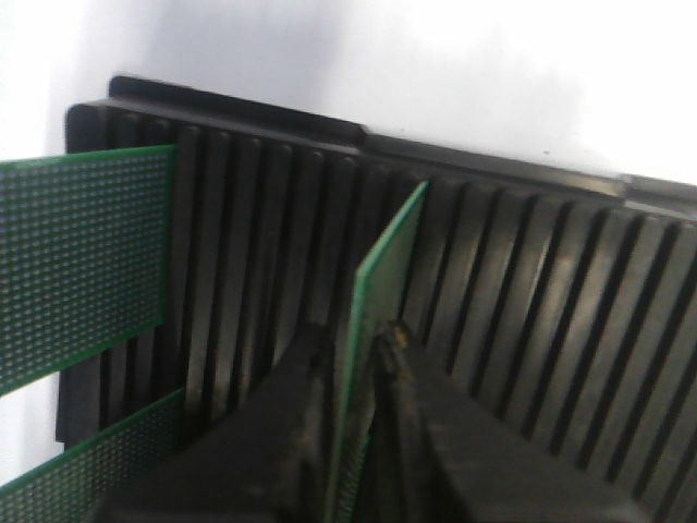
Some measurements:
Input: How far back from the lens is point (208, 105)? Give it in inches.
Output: Close to 7.3 in.
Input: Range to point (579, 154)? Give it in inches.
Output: Roughly 6.9 in from the viewpoint.
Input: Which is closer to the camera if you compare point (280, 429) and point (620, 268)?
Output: Should be point (280, 429).
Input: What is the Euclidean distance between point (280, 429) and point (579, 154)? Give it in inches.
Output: roughly 5.8 in
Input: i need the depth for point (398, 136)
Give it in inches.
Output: Somewhere near 7.2 in.
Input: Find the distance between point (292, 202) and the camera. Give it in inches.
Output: Somewhere near 6.3 in.
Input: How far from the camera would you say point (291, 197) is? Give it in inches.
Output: Depth: 6.3 in.
